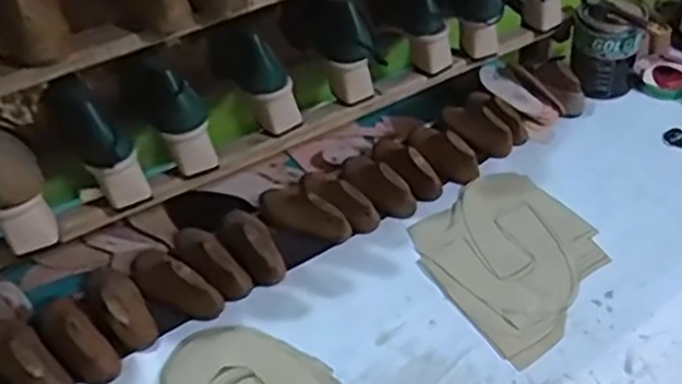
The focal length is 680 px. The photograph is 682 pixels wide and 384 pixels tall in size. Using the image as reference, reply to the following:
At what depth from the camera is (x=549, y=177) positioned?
3.202 ft

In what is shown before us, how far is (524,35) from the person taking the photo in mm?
1067

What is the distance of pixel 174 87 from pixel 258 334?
294 millimetres

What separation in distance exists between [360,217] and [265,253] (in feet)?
0.425

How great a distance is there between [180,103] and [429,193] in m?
0.327

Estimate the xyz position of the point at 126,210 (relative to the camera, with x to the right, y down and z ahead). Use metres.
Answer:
(-0.239, 0.025, 0.885)

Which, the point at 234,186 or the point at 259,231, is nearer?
the point at 259,231

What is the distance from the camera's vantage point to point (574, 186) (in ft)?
3.143

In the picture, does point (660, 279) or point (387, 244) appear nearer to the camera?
point (660, 279)

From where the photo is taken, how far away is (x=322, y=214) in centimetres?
92.1

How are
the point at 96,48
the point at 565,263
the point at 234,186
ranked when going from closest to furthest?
the point at 96,48 < the point at 565,263 < the point at 234,186

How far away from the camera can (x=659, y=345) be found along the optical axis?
29.47 inches

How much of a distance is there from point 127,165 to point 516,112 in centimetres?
54.6

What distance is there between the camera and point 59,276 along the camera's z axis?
117.5cm

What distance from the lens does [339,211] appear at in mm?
920

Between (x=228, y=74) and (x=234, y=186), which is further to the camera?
(x=234, y=186)

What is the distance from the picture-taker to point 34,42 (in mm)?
719

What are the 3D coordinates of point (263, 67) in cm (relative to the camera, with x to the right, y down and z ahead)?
(-8.6, -15.1, 91.3)

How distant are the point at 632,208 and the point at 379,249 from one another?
359 mm

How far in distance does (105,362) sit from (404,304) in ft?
1.098

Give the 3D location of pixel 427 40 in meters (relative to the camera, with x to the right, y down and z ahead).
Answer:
(0.125, -0.210, 0.984)

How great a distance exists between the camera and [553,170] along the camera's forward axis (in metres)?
0.985

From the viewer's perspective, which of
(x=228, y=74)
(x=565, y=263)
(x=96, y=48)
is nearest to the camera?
(x=96, y=48)
